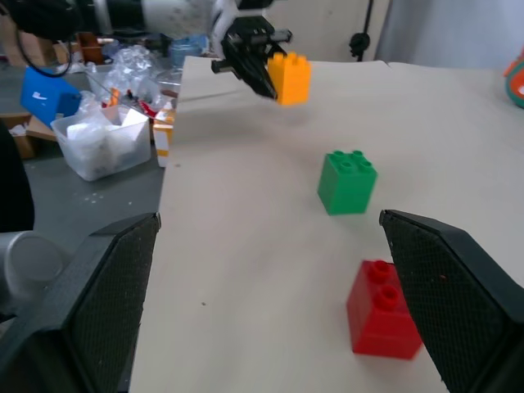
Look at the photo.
To reach the green cube at (348, 178) from the image centre, should the gripper move towards or away from the image's left edge? -> away from
In a depth map from this camera where larger values mean farther, would the green cube at (348, 178) have a larger value than the red plastic studded block at (379, 298)? -> yes
